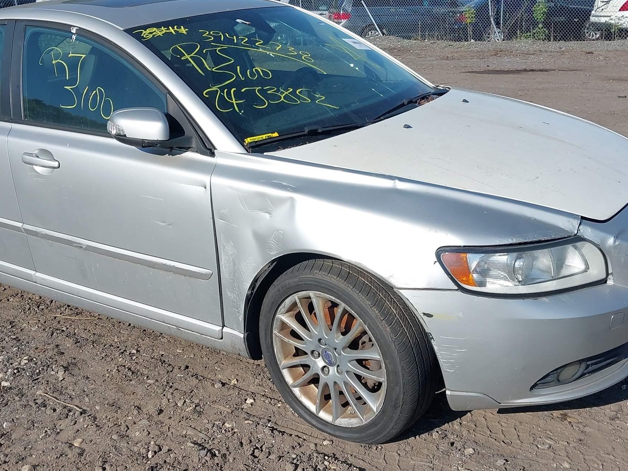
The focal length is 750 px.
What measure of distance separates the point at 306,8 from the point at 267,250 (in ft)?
58.4

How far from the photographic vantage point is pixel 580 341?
2819 millimetres

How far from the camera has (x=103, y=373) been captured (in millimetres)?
3882

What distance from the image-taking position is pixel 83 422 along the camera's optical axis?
3.45 meters

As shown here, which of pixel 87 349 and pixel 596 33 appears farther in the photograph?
pixel 596 33

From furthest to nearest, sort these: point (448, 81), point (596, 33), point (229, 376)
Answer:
point (596, 33) > point (448, 81) > point (229, 376)

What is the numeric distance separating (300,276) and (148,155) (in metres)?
0.95

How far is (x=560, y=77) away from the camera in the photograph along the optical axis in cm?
1267

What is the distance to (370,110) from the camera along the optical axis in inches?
149

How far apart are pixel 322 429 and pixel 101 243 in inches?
55.8

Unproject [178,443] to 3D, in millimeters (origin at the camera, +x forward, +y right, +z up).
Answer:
(3248, -588, -900)

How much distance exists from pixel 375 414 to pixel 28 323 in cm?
245

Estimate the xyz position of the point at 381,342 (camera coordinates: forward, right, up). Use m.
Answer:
(2.90, 0.26, -0.41)

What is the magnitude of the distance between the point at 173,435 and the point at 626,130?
658 cm

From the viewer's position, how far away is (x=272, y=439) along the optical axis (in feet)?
10.6

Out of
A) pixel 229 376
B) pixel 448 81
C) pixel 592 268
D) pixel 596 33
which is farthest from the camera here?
pixel 596 33

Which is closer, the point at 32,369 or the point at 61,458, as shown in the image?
the point at 61,458

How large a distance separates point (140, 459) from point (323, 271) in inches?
44.1

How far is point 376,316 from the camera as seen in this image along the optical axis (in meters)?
2.87

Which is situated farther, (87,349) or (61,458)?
(87,349)

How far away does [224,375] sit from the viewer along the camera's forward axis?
3.80 metres

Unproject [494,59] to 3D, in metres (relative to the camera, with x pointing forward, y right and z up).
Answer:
(15.86, 3.76, 3.68)

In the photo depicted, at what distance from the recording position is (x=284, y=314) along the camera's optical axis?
3185 millimetres
